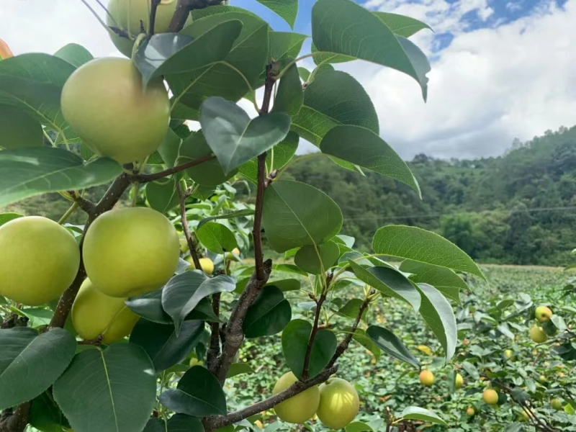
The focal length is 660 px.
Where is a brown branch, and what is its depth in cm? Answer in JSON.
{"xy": [186, 227], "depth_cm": 66.6}
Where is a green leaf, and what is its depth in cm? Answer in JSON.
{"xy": [423, 248], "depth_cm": 56.7}
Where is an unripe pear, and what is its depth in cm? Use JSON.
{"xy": [116, 109], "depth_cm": 43.1}
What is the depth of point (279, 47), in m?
0.502
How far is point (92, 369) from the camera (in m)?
0.489
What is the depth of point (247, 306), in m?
0.571
